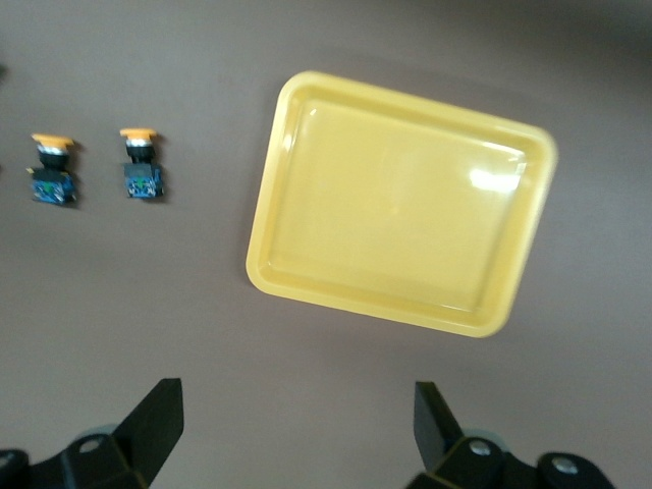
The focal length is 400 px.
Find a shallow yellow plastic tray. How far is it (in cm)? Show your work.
Position in the image: (402, 204)
Endpoints: (262, 176), (533, 238)
Span in the image = √((533 - 262)² + (238 - 176)²) = 278 px
Real span ≈ 33.9 cm
Distance from the camera = focal length × real span / span in the image = 400 × 33.9 / 278 = 48.8 cm
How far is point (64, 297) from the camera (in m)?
0.508
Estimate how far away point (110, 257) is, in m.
0.500
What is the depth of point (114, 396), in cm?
53.0
